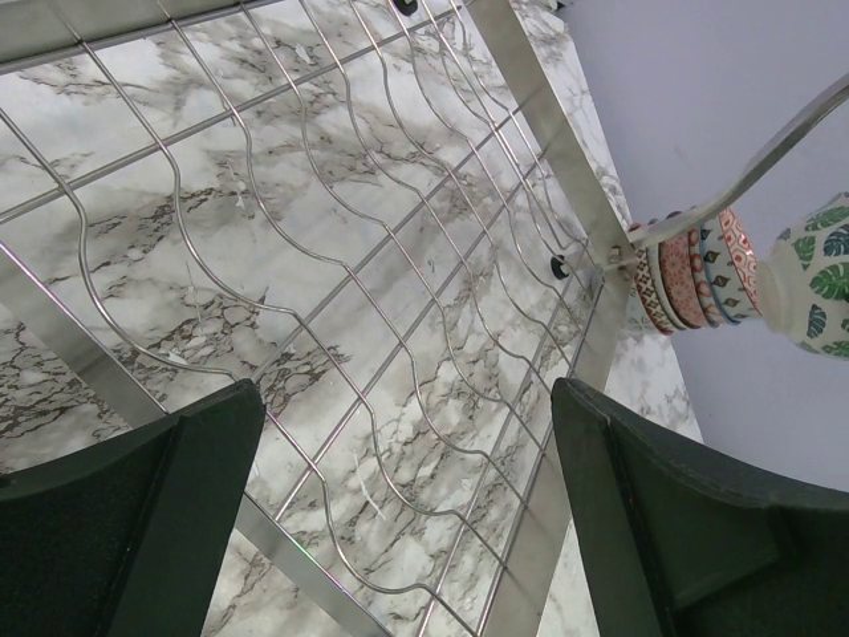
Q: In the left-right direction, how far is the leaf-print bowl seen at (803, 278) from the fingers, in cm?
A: Right 25cm
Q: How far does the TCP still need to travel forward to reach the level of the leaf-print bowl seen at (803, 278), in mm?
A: 149mm
